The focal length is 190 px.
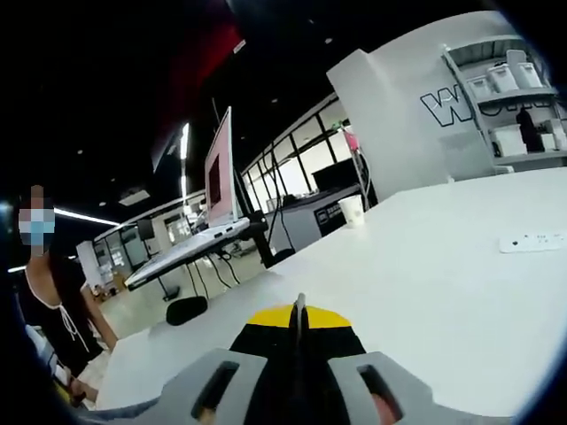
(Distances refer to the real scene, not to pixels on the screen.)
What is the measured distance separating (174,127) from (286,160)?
179.36 inches

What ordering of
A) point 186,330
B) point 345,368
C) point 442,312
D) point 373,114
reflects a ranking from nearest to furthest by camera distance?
point 345,368 → point 442,312 → point 186,330 → point 373,114

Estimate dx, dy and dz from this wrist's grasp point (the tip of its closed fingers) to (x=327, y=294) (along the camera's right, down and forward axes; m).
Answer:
(0.035, 0.048, 0.121)

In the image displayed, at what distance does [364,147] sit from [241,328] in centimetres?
256.9

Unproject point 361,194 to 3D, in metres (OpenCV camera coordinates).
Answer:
(0.928, -0.377, 2.453)

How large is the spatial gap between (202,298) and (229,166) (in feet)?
0.882

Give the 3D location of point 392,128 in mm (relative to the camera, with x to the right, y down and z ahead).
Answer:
(1222, -1159, 1888)

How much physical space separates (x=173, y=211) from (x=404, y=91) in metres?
7.086

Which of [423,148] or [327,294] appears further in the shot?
[423,148]

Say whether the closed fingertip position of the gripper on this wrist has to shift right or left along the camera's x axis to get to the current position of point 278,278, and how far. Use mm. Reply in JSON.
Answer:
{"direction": "left", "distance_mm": 44}

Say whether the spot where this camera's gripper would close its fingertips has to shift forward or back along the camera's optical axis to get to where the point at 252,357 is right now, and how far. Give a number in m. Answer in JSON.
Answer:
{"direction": "back", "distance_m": 0.074}

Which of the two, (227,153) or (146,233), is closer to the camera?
(227,153)

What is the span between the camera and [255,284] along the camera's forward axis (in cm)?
37.0

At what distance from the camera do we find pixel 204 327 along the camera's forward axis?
24.4cm

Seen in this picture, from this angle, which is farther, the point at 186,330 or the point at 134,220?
the point at 134,220

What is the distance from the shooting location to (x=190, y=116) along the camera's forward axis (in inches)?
13.79

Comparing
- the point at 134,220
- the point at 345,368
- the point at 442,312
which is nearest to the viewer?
the point at 345,368

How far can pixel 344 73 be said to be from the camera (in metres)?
1.961

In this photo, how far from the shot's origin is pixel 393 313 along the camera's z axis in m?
0.157

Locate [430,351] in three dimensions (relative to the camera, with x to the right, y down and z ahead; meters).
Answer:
(0.108, 0.104, 0.092)

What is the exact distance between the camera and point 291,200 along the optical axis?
8.960 feet

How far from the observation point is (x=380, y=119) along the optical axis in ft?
6.362

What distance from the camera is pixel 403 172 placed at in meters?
2.005

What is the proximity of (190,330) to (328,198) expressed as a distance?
2.021 m

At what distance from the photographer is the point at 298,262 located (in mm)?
415

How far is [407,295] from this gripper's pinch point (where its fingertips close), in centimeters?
13.0

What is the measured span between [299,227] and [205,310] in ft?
6.442
